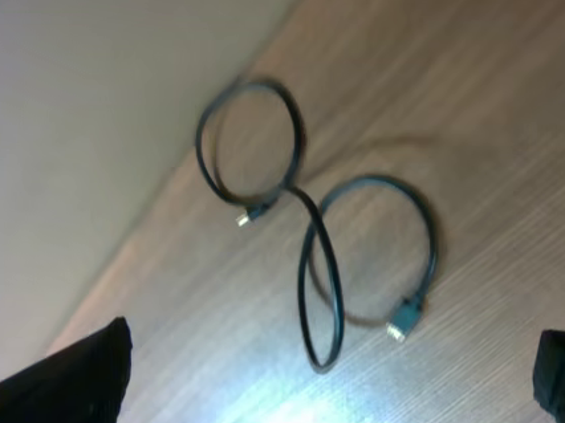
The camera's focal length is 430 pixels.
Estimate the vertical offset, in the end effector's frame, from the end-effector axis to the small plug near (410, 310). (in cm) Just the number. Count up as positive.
-11.5
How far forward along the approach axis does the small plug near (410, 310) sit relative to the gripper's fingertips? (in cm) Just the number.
15.1
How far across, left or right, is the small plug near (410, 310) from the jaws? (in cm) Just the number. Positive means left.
-4.5
